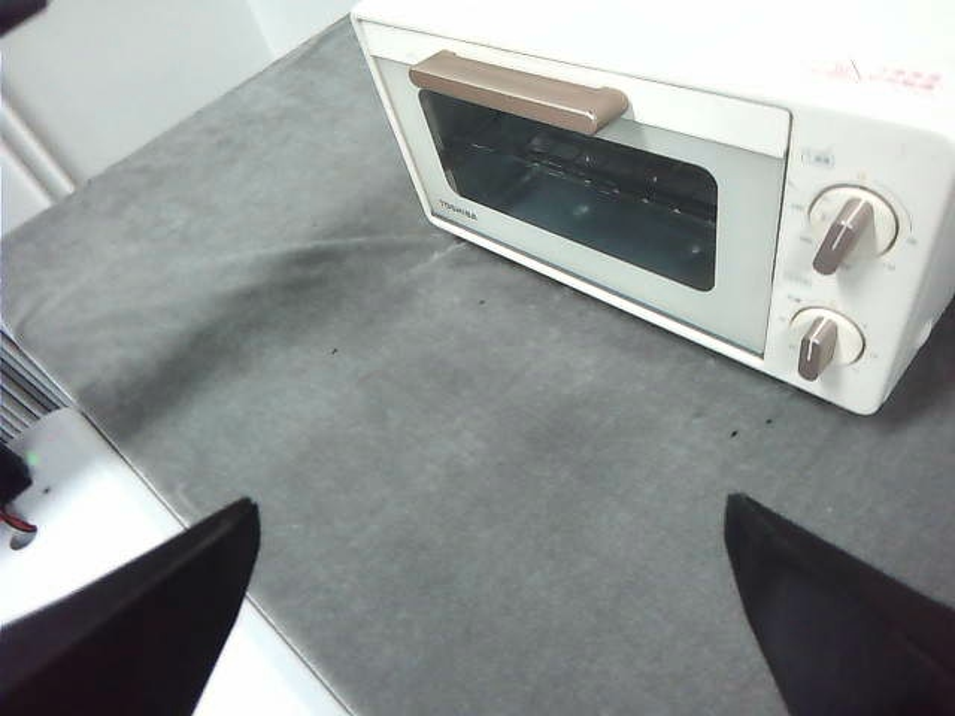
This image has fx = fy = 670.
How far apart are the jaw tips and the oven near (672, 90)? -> 10 in.
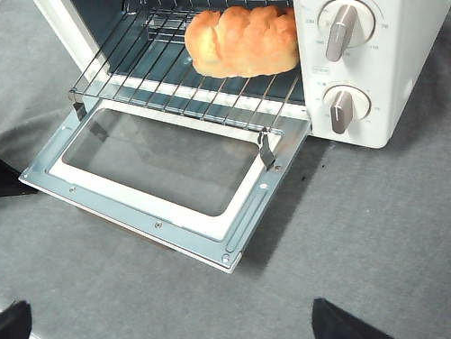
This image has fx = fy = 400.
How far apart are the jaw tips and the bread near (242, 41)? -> 11 in.
